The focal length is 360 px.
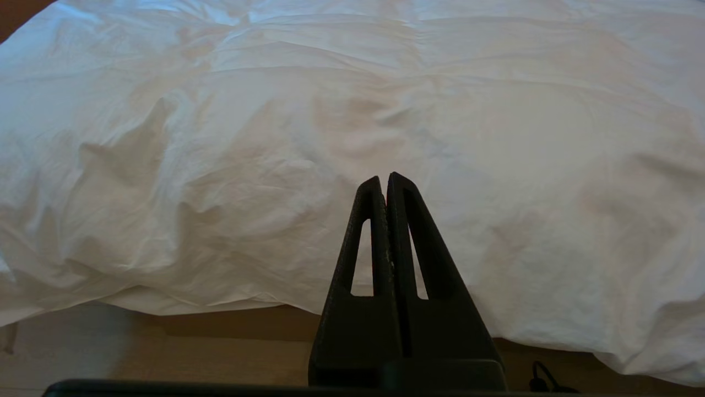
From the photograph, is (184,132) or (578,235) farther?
(184,132)

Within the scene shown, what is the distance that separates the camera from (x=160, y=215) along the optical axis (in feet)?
1.305

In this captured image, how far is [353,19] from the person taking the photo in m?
0.588

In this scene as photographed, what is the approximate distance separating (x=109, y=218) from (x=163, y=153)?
103 mm

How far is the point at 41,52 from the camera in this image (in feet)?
1.586

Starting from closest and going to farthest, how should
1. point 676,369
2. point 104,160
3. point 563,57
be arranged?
point 676,369, point 104,160, point 563,57

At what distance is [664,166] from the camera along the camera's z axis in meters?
0.355

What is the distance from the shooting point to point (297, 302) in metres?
0.417

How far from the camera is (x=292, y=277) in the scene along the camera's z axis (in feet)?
1.297

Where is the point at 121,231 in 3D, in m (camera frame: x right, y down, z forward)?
(-0.263, 0.033, 0.407)

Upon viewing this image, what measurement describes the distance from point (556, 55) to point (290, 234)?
0.417 m

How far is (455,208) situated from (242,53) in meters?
0.342

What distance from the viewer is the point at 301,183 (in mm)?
368

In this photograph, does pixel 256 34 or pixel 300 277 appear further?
pixel 256 34

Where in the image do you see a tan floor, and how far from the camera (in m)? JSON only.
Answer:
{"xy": [164, 353], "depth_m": 0.816}

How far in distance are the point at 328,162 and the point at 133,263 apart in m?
0.261

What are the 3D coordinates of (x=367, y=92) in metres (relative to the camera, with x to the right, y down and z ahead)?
(0.016, -0.122, 0.402)

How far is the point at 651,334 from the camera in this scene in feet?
1.097
